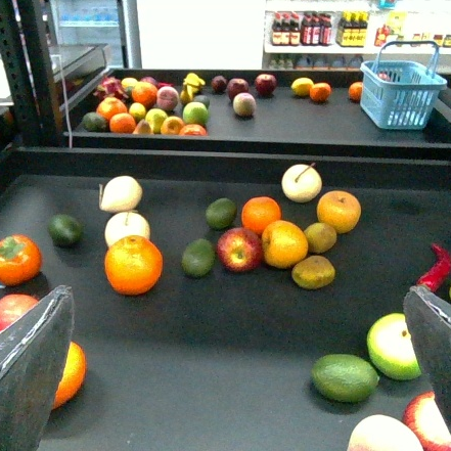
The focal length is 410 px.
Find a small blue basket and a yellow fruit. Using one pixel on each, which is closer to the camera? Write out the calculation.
Small blue basket: pixel (402, 88), depth ~ 134.5 cm
Yellow fruit: pixel (301, 86), depth ~ 174.7 cm
Compare the depths: 134.5 < 174.7
Answer: small blue basket
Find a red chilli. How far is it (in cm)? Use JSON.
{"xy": [435, 268], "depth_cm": 73.7}
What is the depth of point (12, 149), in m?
1.09
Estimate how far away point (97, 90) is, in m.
1.65
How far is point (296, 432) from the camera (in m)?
0.51
